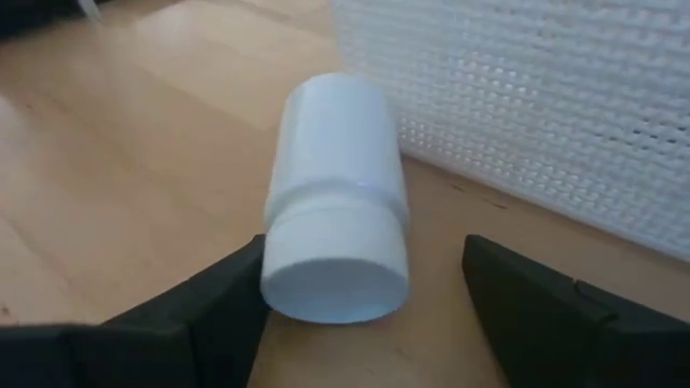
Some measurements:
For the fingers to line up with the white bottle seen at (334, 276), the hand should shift 13 mm to the left.
